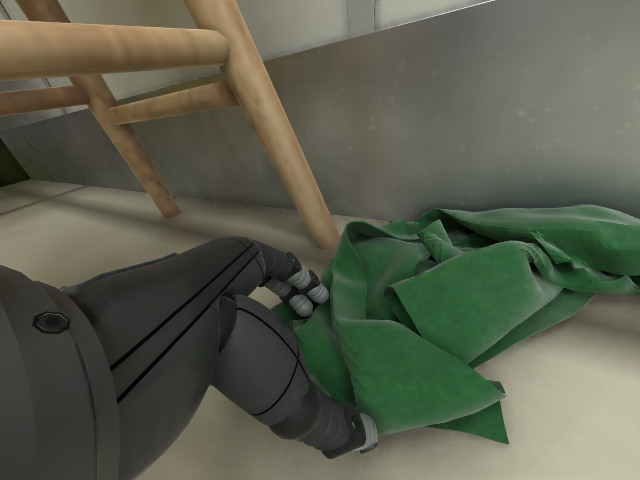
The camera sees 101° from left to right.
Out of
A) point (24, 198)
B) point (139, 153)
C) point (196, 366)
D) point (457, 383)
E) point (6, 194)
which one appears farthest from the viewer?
point (6, 194)

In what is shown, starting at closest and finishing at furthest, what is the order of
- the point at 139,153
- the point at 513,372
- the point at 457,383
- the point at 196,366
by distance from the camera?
the point at 196,366
the point at 457,383
the point at 513,372
the point at 139,153

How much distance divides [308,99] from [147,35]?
169mm

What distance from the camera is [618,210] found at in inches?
7.85

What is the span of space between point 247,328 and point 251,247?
0.04 metres

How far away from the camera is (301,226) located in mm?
332

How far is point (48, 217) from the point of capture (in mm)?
551

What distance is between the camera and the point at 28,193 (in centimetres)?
81.4

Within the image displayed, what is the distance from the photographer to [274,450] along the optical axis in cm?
13.1

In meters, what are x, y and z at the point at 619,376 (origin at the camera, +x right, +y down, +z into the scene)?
(0.153, 0.070, 0.134)

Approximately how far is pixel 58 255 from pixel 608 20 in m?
0.61

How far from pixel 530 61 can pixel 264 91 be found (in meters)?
0.19

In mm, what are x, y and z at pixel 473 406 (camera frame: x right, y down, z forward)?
(65, 71, 111)

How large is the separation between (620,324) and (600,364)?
0.125 ft

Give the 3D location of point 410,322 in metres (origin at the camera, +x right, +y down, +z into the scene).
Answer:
(0.054, 0.049, 0.157)

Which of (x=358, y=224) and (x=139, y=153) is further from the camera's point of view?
(x=139, y=153)

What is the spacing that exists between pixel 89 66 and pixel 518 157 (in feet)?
0.93

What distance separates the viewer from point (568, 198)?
211 mm

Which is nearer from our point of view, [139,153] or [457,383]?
[457,383]

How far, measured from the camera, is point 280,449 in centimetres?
13.1

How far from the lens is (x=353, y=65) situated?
241mm

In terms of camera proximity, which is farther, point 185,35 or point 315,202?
point 315,202

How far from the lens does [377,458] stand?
12.2 centimetres
